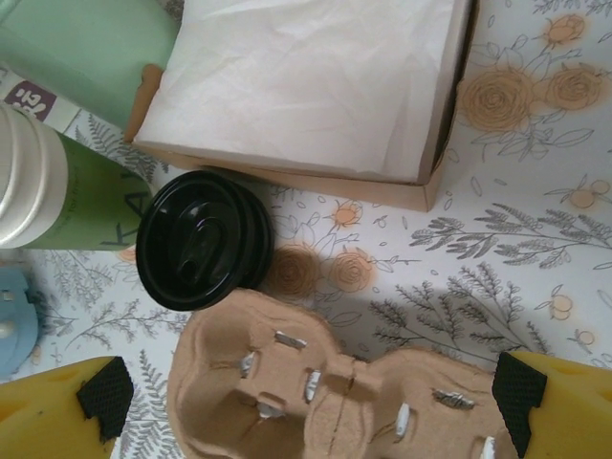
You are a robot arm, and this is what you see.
The physical width of the round black lid comes out to 92 millimeters.
Comparing the round black lid with the brown cardboard cup carrier, the object at greater depth is the round black lid.
